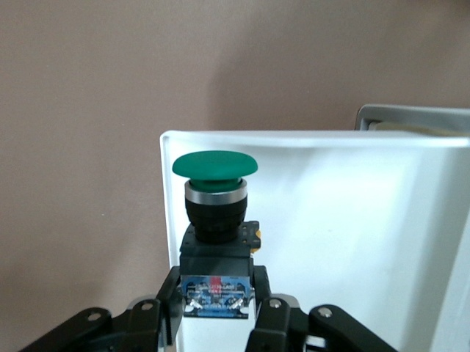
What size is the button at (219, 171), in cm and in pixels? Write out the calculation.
True span ≈ 3.6 cm
Endpoints: (173, 171), (255, 171)
Span in the image = 255 - 173 = 82 px
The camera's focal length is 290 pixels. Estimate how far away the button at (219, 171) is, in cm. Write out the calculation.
Depth = focal length · true span / span in the image = 290 · 3.6 / 82 = 12.7 cm
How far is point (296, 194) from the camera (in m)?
0.244
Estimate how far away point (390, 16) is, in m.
0.263
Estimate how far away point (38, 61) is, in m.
0.263
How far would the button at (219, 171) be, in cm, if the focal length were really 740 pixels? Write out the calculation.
Depth = focal length · true span / span in the image = 740 · 3.6 / 82 = 32.5 cm
